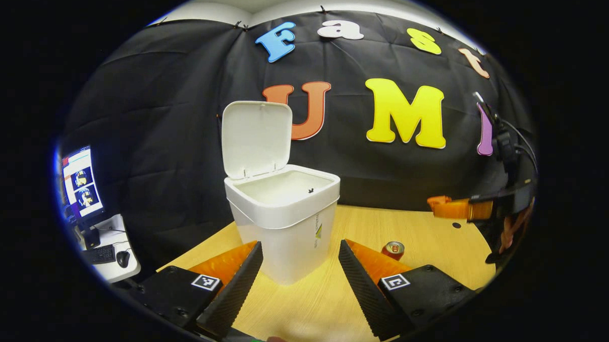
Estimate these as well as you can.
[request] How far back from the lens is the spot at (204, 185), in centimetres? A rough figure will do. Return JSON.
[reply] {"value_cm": 74}
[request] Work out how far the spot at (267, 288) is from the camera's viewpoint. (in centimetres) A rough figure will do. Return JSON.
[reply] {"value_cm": 29}
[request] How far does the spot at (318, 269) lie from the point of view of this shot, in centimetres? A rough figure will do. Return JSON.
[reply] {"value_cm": 36}
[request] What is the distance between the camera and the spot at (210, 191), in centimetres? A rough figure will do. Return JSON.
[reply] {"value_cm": 77}
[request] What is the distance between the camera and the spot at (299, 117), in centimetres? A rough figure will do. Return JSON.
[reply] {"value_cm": 65}
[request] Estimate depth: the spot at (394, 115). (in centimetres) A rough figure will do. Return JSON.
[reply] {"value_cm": 52}
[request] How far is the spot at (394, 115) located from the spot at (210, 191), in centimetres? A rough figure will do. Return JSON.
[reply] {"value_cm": 97}
